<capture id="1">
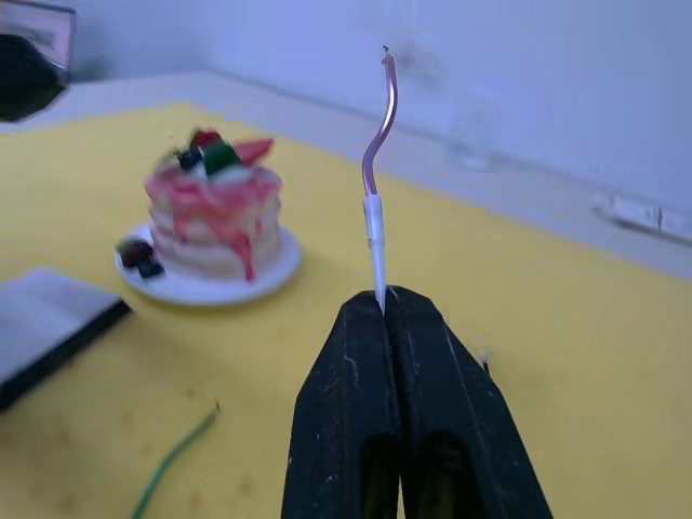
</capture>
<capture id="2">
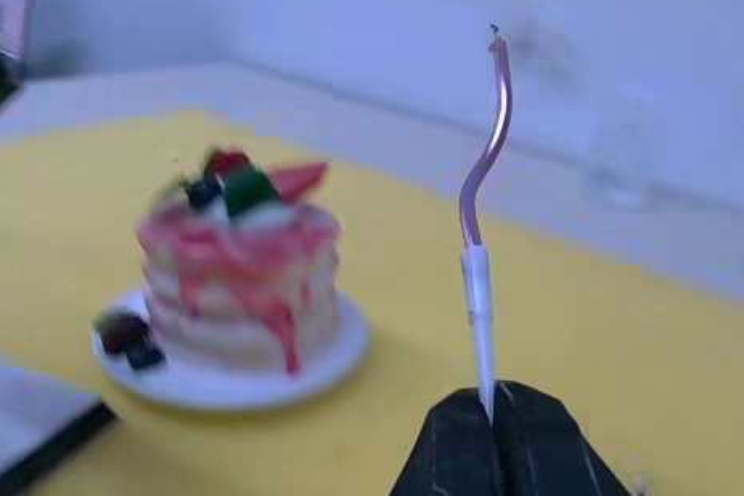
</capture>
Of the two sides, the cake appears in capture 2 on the left.
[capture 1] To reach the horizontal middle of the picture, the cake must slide right.
